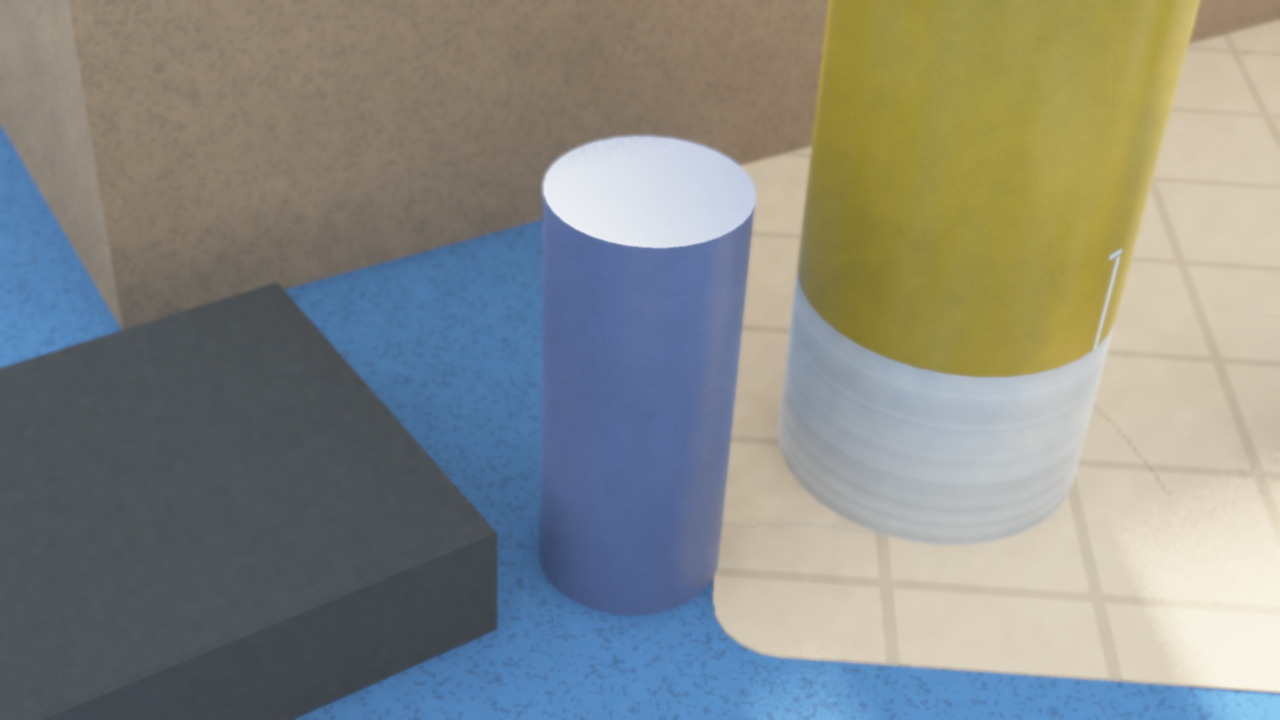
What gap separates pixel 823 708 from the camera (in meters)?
0.29

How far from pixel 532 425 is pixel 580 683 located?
0.07 m

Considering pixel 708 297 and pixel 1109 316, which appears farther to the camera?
pixel 1109 316

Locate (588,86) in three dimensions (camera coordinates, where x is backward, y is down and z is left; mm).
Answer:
(-394, -63, 12)

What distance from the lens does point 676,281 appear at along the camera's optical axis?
0.26 metres

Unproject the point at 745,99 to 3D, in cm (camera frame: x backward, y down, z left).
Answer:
(-42.1, -6.4, -2.6)

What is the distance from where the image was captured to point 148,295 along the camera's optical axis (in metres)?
0.36

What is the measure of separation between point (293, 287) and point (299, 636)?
128mm

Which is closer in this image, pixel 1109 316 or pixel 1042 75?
pixel 1042 75

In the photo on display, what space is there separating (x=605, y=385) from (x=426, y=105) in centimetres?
12.2

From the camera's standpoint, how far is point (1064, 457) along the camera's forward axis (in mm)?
322

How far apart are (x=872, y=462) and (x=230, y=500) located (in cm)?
11.6

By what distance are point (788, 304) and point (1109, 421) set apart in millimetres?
75

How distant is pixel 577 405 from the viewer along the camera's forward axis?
0.920 feet

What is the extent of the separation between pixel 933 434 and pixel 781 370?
62 mm

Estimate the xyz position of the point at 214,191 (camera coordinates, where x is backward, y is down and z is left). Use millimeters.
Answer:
(-357, -35, 89)

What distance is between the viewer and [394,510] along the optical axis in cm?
28.8

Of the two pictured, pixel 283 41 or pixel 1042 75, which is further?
pixel 283 41

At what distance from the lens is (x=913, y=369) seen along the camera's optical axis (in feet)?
0.99

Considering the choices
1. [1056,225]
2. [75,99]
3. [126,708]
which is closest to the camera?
[126,708]

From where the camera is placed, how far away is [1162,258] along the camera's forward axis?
407mm

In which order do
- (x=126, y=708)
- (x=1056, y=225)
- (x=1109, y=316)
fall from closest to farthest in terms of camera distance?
(x=126, y=708)
(x=1056, y=225)
(x=1109, y=316)

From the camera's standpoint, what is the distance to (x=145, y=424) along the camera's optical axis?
303 mm
